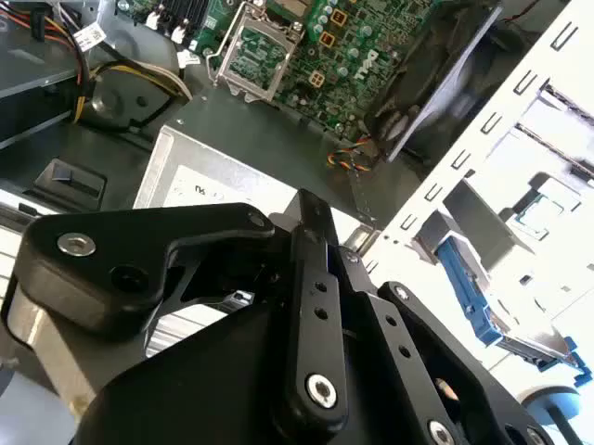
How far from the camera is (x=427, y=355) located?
0.332 feet

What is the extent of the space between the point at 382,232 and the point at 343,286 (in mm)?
113

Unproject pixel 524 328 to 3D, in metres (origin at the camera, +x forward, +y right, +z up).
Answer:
(0.306, 0.192, -0.090)

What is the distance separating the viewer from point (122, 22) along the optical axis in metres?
0.309

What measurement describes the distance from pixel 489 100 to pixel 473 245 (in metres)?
0.155

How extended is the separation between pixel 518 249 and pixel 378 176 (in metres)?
0.110

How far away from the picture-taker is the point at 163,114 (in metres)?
0.348

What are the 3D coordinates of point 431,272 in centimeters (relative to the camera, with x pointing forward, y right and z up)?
(29.0, 10.7, -4.0)

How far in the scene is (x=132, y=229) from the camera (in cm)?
8.2

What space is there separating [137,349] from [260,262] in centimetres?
4.9

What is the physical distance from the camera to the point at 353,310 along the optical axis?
0.101 m

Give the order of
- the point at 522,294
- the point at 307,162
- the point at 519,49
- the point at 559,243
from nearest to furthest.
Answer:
the point at 519,49, the point at 307,162, the point at 522,294, the point at 559,243

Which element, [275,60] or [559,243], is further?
[559,243]

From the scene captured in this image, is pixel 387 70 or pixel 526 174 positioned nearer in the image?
pixel 387 70

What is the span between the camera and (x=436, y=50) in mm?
220

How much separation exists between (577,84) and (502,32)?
0.699 ft

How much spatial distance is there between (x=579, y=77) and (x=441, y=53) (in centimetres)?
20.7

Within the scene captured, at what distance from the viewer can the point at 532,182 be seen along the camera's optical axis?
376 millimetres

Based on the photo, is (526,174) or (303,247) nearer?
(303,247)

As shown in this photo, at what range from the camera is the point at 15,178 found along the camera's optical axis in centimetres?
24.2

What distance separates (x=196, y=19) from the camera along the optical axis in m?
0.295

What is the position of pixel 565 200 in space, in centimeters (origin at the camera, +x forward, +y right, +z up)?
(37.8, 28.0, 2.2)

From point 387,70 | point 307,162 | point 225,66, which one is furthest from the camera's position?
point 387,70
